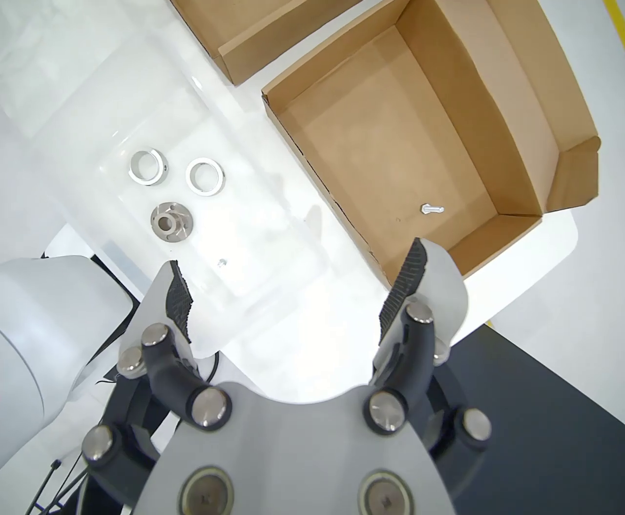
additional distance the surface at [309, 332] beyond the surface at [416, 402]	31.9 cm
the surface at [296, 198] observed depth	32.8 cm
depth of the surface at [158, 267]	34.4 cm
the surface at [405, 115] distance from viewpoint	30.7 cm
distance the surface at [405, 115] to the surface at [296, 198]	18.7 cm
